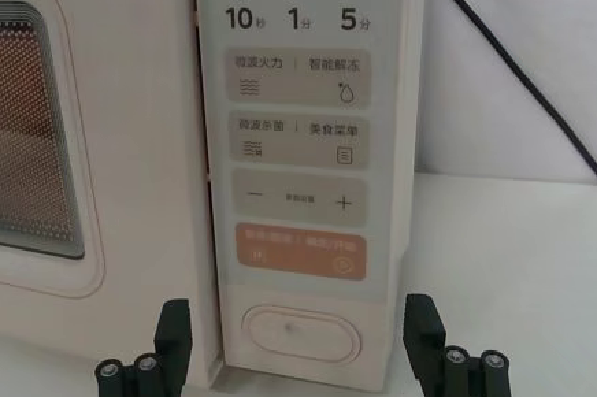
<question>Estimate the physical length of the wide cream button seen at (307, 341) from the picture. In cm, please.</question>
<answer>5.6 cm</answer>
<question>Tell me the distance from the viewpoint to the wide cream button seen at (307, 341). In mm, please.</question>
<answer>255 mm</answer>
